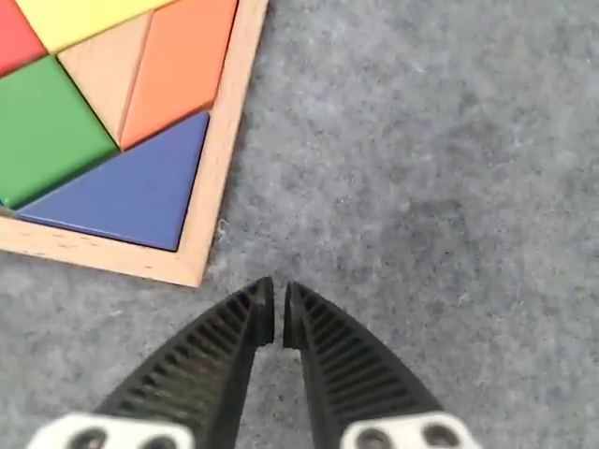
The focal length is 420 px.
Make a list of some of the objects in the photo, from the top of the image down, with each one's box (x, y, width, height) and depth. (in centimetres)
wooden puzzle tray: [0, 0, 268, 286], 13.3 cm
orange parallelogram block: [119, 0, 119, 150], 14.1 cm
red block: [0, 0, 47, 77], 13.0 cm
green block: [0, 56, 120, 154], 12.7 cm
blue triangle block: [16, 112, 193, 139], 13.2 cm

